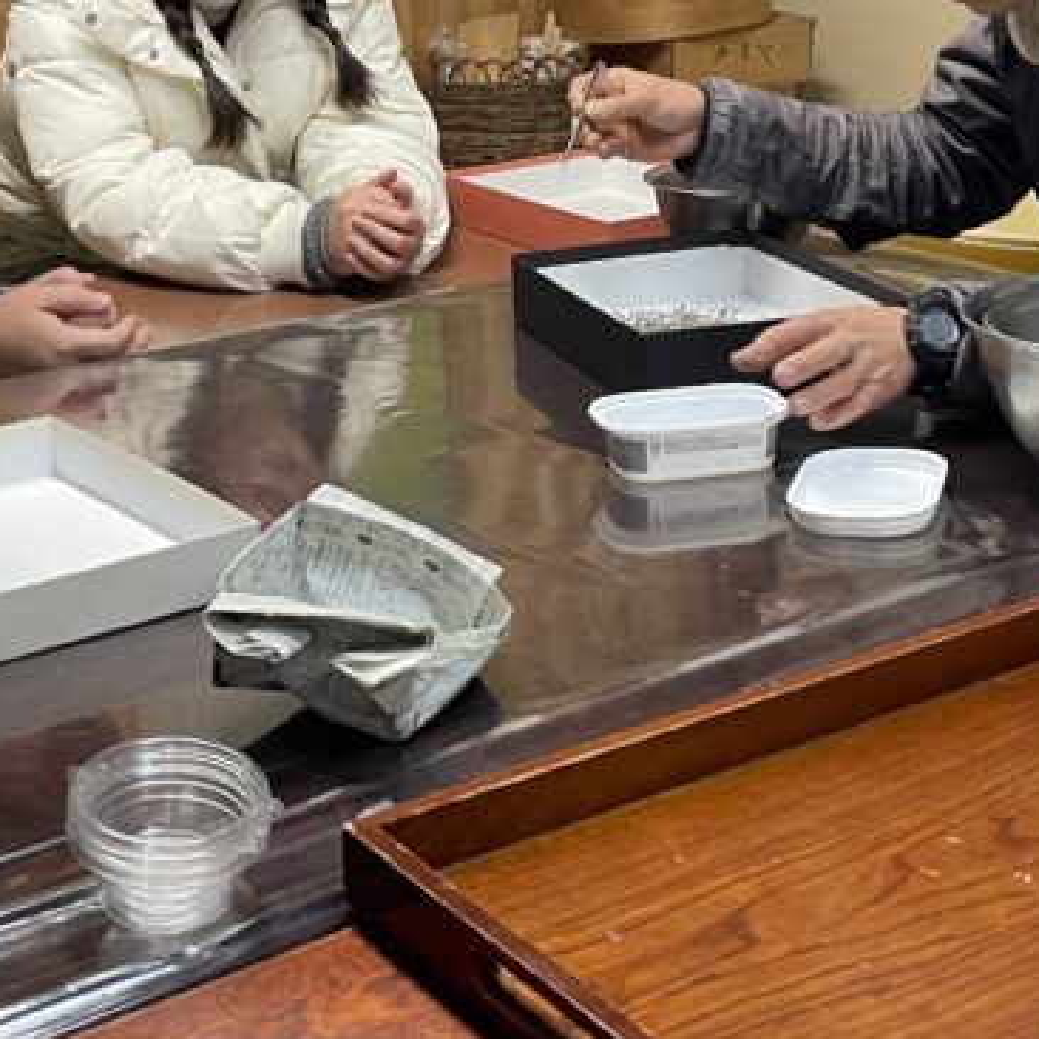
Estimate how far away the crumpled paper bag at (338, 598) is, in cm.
104.7
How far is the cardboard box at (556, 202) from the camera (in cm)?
251.0
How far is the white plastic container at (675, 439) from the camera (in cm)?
139.7
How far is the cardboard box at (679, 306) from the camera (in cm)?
178.8
